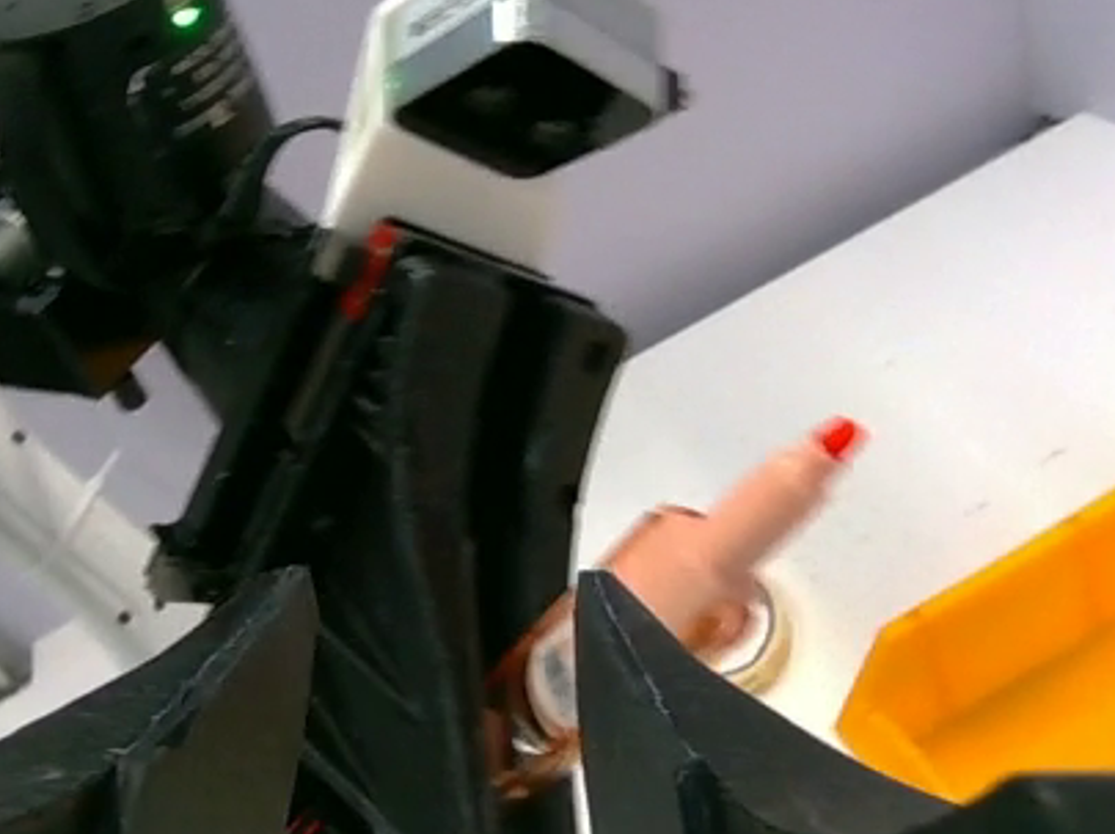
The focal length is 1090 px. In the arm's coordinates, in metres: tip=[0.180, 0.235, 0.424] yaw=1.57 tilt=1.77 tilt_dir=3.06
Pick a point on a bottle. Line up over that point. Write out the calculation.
Bottle: at (686, 560)
Where the gripper would land: below the image
Offset right in the image ≈ 0.031 m
Offset up in the image ≈ 0.019 m
Image right, in the arm's axes = (cos(yaw), sin(yaw)) = (cos(1.57), sin(1.57)) = (0.001, 1.000)
Image up, in the arm's axes = (-sin(yaw), cos(yaw)) = (-1.000, 0.001)
Move = offset right × image right + offset up × image up = 0.031 × (0.001, 1.000) + 0.019 × (-1.000, 0.001) = (-0.019, 0.031) m
Goal = tip + move = (0.180, 0.235) + (-0.019, 0.031) = (0.161, 0.266) m
Distance to move = √((-0.019)² + 0.031²) = 0.036 m
Already lined up (within 0.02 m)? 0.036 ≥ 0.02, so no
